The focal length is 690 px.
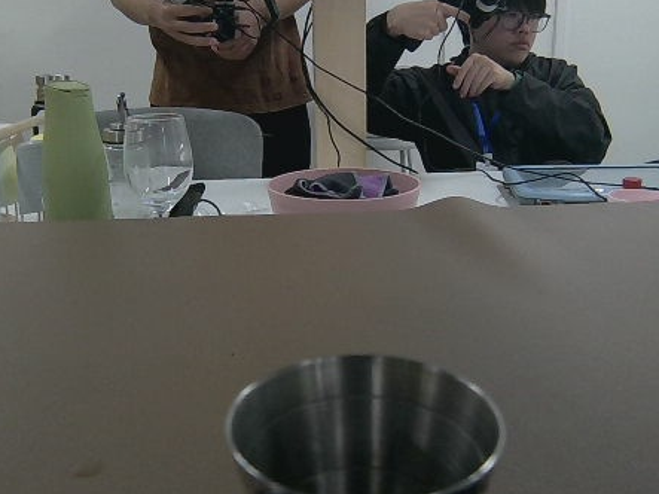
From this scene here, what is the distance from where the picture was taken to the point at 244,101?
162.3 centimetres

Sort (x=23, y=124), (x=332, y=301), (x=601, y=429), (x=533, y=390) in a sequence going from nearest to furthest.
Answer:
(x=601, y=429)
(x=533, y=390)
(x=332, y=301)
(x=23, y=124)

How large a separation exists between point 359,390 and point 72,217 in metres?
0.668

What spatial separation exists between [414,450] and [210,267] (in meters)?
0.432

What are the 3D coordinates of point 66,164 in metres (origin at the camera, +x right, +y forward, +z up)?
(-0.279, 0.730, 0.088)

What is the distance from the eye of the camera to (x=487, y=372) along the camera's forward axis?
0.381 meters

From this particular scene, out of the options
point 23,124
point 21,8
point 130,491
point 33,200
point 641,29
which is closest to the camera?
point 130,491

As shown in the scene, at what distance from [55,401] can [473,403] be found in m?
0.292

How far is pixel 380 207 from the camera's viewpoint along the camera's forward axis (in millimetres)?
793

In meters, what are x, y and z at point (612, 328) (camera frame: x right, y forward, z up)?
(0.176, 0.434, -0.050)

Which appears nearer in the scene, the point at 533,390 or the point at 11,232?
the point at 533,390

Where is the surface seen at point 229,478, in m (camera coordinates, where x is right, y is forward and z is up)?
(-0.042, 0.296, -0.097)

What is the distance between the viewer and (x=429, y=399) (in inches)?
5.24

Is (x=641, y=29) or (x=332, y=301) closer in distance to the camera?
(x=332, y=301)

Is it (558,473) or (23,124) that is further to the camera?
(23,124)

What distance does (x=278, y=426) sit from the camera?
5.42 inches

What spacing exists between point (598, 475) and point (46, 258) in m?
0.459

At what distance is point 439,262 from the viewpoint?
55.9 centimetres

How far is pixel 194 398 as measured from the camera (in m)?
0.359

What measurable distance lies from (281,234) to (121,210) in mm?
257

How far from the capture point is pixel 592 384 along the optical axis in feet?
1.205

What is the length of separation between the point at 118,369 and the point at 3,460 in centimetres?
8.9

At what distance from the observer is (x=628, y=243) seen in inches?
23.64
